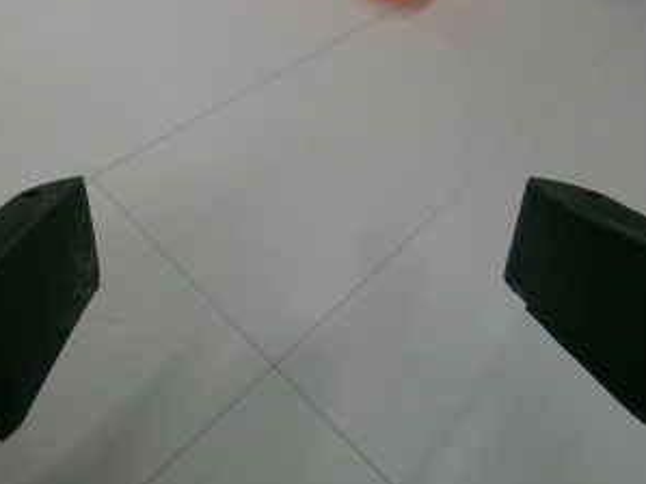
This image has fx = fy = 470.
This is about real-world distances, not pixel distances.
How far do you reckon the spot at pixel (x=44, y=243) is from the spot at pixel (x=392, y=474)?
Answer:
Approximately 9.4 centimetres.
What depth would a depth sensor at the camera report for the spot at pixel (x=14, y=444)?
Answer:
10.4 centimetres, roughly.
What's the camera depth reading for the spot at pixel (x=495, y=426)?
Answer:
The spot at pixel (x=495, y=426) sits about 12.7 centimetres away.
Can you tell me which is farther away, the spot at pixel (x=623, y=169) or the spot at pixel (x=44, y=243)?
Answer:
The spot at pixel (x=623, y=169) is more distant.
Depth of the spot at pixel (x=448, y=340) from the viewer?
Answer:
It's roughly 14.0 centimetres from the lens.
